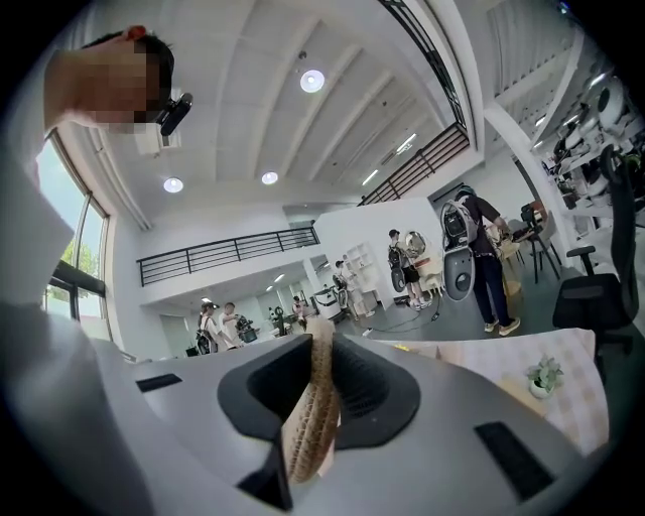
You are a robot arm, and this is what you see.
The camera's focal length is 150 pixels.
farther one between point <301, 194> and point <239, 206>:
point <301, 194>
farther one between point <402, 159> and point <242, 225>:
point <402, 159>
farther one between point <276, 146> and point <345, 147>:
point <345, 147>
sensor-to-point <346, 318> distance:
4.28 m
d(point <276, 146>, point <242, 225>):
3.07 m
